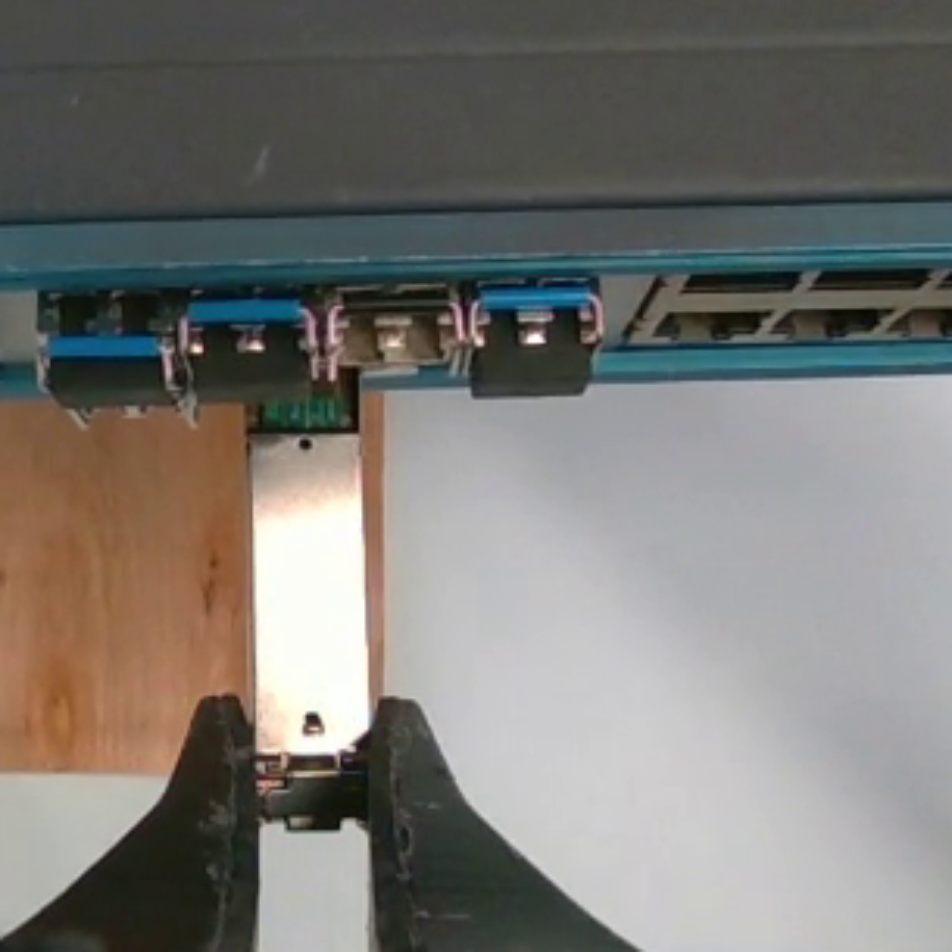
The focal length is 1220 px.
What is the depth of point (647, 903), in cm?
40.9
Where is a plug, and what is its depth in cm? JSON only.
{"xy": [313, 569], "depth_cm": 13.7}
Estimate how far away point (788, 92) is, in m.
0.117
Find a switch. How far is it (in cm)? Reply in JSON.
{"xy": [329, 10], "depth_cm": 11.8}
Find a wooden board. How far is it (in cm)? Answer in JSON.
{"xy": [1, 600], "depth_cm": 41.0}
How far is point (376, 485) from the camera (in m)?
0.428
